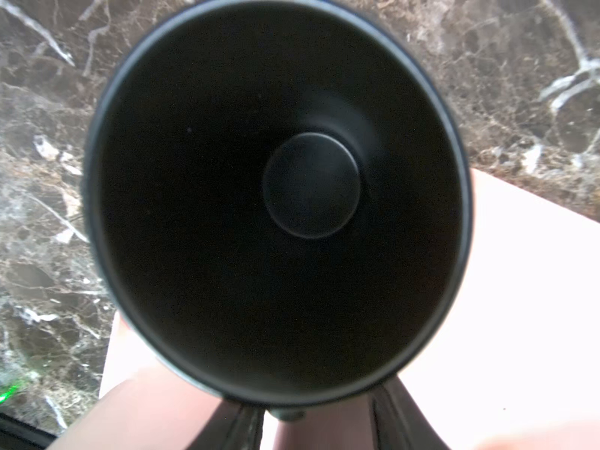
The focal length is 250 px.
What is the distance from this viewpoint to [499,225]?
0.142 meters

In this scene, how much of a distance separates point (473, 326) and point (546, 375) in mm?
62

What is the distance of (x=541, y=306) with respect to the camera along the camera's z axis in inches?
5.92

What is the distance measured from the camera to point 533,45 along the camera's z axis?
12.5cm

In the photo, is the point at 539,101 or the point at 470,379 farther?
the point at 470,379

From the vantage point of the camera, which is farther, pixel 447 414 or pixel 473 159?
pixel 447 414

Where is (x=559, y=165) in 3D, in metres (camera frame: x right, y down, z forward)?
(0.150, -0.032, 0.135)

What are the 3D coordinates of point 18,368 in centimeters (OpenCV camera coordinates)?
(-23.1, 11.1, 22.7)

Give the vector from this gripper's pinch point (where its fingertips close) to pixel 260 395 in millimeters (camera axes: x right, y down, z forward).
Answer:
(-14, -15, -39)

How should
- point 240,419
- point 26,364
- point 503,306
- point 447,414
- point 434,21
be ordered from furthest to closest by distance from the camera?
point 26,364 > point 447,414 > point 503,306 > point 434,21 > point 240,419

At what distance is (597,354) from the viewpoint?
0.151 meters

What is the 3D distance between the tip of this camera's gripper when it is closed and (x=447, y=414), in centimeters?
15.2

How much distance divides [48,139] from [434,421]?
0.323 meters

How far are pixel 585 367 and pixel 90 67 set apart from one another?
0.364 metres

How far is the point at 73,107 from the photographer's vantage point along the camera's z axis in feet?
0.558

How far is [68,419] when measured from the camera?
0.769ft

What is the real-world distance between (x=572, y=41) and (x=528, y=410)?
218 millimetres

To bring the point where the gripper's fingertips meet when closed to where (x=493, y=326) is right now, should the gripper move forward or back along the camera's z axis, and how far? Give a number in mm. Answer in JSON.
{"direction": "forward", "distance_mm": 63}

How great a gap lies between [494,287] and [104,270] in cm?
19.3

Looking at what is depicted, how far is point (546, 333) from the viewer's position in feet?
0.503

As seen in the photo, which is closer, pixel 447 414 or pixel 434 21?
pixel 434 21

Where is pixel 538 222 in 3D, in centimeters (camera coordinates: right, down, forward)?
(14.0, -0.1, 13.8)

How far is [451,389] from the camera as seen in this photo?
0.172m

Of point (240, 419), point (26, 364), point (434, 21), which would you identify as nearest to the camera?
point (240, 419)

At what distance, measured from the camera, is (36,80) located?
170 millimetres

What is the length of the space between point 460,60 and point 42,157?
0.267 meters

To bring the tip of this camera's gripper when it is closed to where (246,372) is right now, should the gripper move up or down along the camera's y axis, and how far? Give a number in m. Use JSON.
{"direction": "up", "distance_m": 0.018}
